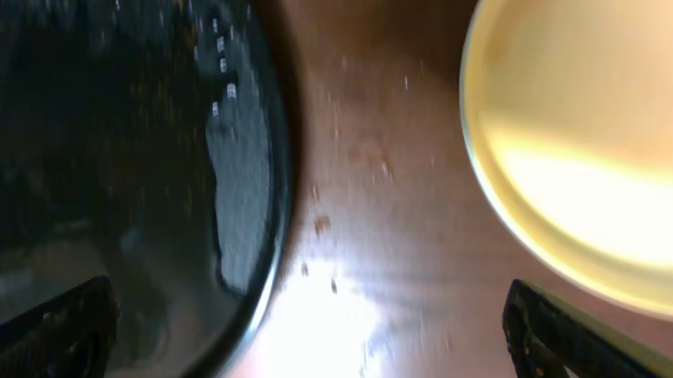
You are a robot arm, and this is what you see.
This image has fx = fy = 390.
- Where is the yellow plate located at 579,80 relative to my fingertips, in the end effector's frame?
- Right 4.8 in, up 1.4 in and forward 4.0 in.
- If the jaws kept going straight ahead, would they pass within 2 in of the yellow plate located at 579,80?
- No.
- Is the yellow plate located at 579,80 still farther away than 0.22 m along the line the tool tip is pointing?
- No.
